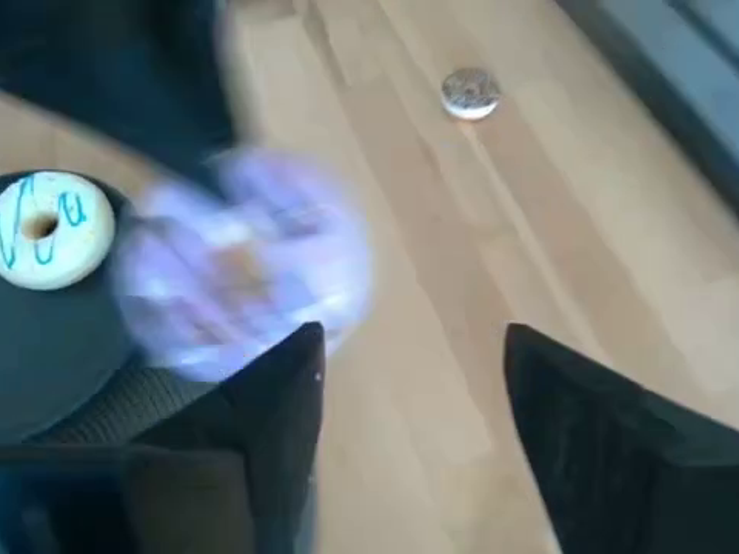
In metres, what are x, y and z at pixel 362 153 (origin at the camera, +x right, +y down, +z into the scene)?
(-0.006, -0.101, 0.406)

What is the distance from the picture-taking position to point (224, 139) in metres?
0.159

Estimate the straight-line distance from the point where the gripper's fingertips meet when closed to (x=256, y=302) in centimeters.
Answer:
7.6

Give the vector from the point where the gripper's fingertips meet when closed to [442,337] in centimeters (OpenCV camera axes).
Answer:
(3.9, 2.3, 22.5)

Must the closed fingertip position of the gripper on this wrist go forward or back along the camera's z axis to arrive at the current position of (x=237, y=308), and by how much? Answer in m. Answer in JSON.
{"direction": "forward", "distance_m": 0.060}

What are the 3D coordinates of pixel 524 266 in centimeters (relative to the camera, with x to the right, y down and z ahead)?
(11.1, -0.7, 35.8)

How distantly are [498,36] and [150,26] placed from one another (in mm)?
411

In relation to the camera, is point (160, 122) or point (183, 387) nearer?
point (160, 122)

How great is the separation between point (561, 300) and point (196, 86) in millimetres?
280

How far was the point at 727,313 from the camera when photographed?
1.117 feet

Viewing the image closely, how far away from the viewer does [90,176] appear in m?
0.365

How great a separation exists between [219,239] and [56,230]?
204mm

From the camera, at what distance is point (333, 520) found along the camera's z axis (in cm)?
28.4

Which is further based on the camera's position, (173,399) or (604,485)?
(173,399)

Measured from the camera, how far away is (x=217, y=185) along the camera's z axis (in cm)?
16.9

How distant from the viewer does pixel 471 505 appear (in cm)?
28.7

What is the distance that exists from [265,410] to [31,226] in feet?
1.087

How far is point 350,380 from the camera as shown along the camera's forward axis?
321 mm

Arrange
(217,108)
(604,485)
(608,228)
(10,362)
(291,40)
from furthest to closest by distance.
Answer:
(291,40) → (608,228) → (10,362) → (217,108) → (604,485)

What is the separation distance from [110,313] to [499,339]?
262 mm

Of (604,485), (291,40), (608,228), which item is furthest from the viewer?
(291,40)

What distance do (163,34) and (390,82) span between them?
329 mm

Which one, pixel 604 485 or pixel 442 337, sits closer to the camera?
pixel 604 485

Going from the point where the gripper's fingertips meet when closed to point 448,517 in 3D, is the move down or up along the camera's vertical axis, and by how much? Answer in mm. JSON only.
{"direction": "down", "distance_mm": 120}

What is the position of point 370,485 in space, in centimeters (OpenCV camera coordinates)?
(0.0, 12.2, 29.2)

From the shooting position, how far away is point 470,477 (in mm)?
294

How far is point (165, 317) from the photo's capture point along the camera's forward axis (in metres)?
0.186
